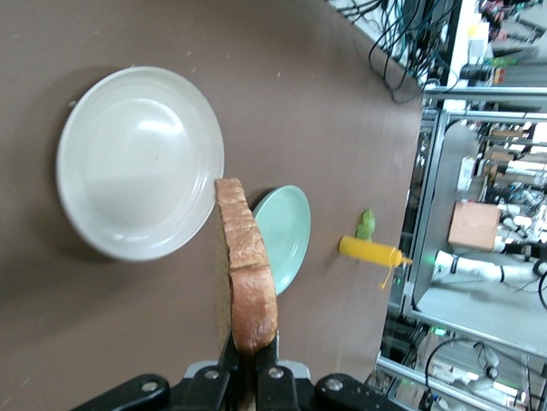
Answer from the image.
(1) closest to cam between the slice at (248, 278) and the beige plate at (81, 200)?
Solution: the slice
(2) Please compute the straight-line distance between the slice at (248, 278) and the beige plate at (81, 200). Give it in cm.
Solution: about 25.1cm
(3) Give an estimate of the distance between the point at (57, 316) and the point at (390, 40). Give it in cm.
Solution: about 96.8cm
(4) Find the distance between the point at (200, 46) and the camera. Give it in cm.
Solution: about 42.1cm
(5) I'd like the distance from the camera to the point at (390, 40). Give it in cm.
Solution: about 94.0cm
